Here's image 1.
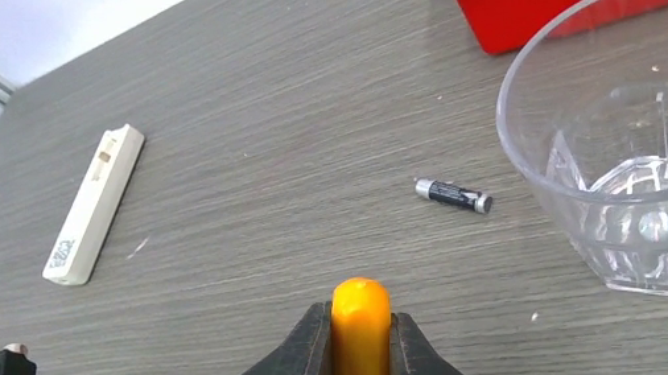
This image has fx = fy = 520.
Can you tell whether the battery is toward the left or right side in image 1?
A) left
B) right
B) right
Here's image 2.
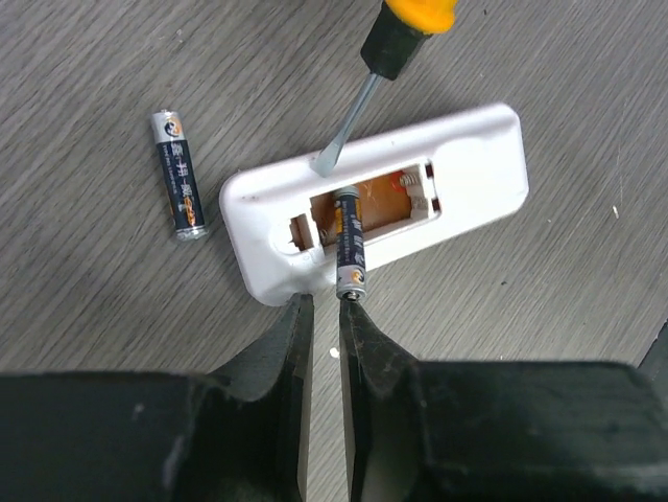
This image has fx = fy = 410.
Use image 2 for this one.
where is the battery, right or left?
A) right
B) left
B) left
